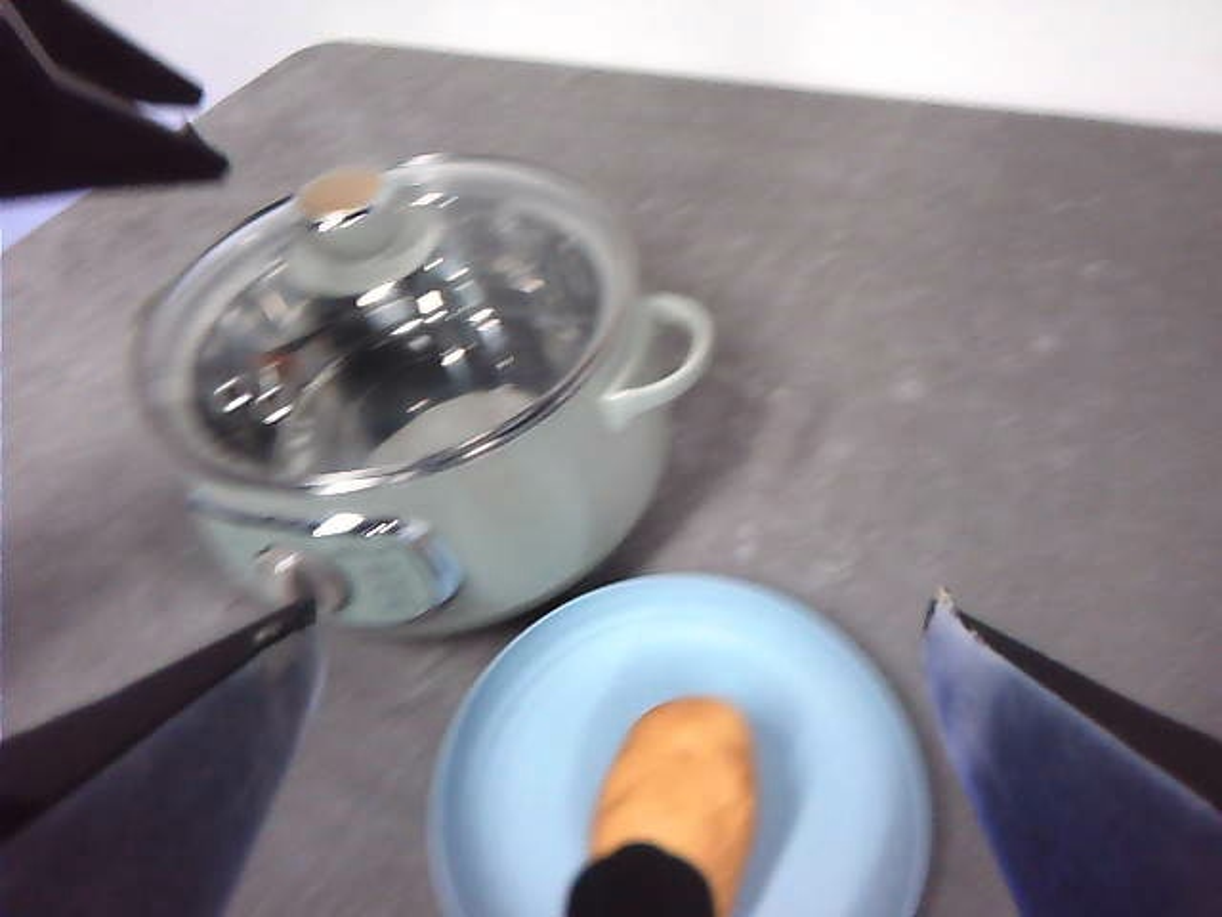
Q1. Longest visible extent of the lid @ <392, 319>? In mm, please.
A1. around 232 millimeters

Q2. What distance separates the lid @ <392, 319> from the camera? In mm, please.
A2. around 500 millimeters

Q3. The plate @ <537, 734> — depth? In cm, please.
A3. around 39.6 centimeters

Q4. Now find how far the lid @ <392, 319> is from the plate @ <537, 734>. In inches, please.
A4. around 9.9 inches

